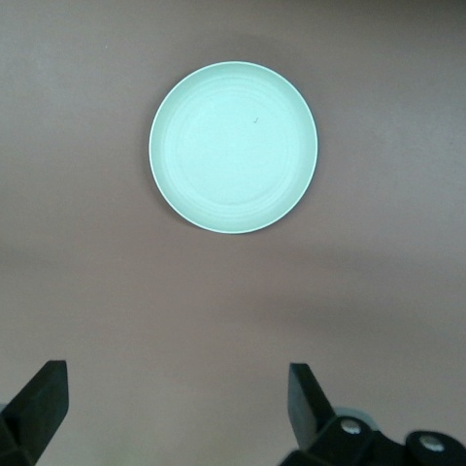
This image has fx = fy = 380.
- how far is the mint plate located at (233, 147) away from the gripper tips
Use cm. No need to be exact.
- 40 cm
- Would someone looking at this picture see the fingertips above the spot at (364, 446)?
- yes
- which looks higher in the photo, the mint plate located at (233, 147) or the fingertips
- the mint plate located at (233, 147)
